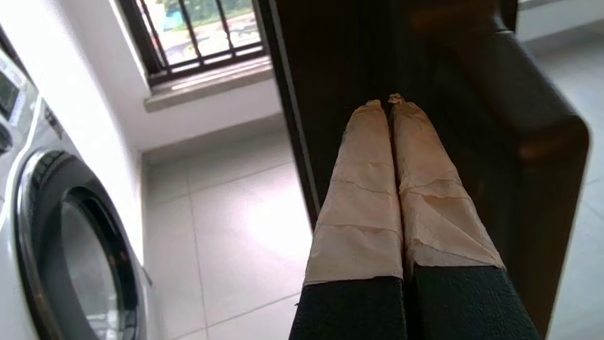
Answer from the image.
the spot at pixel x=149, y=103 range from camera = 1.82m.
shallower of the spot at pixel x=54, y=279 and the spot at pixel x=119, y=92 = The spot at pixel x=54, y=279.
distance camera to the spot at pixel x=247, y=210 = 1.68m.
